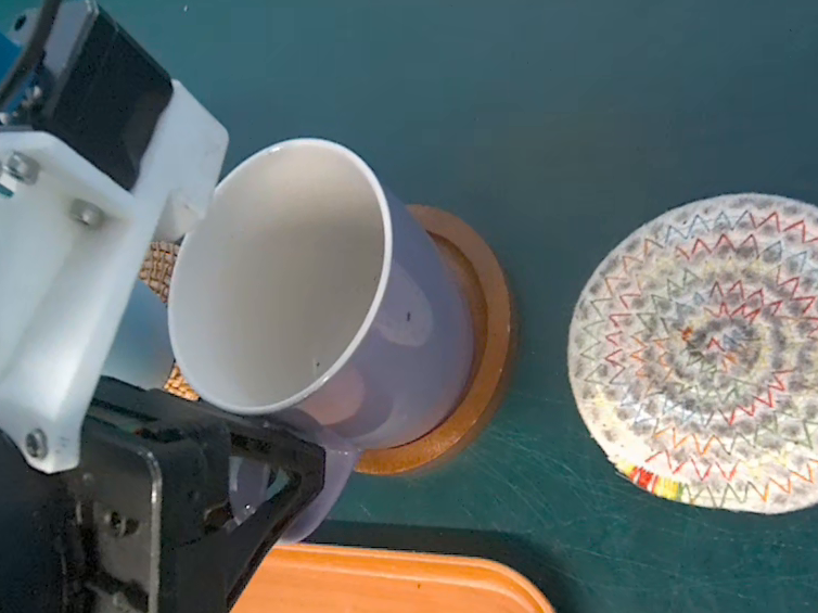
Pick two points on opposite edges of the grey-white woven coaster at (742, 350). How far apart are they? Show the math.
Actual span ~ 10.3 cm
Edge pixels: (719, 509), (765, 196)
Span in the image = sqrt((765 - 719)**2 + (509 - 196)**2) = 316 px
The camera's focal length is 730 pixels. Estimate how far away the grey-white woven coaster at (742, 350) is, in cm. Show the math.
Depth = focal length * actual span / span in the image = 730 * 10.3 / 316 = 23.8 cm
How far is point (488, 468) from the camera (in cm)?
28.8
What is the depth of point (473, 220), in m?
0.313
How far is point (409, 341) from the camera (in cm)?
23.7
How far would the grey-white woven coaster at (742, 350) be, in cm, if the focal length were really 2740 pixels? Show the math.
Depth = focal length * actual span / span in the image = 2740 * 10.3 / 316 = 89.3 cm
